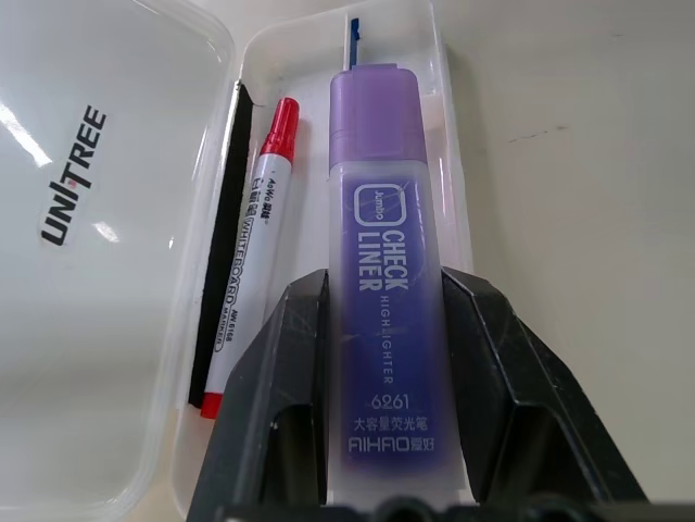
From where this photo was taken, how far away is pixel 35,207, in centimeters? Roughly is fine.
13
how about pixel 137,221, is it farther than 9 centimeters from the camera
yes
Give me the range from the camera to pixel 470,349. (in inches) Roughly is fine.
3
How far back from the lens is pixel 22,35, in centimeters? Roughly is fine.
14
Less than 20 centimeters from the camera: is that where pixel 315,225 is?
yes
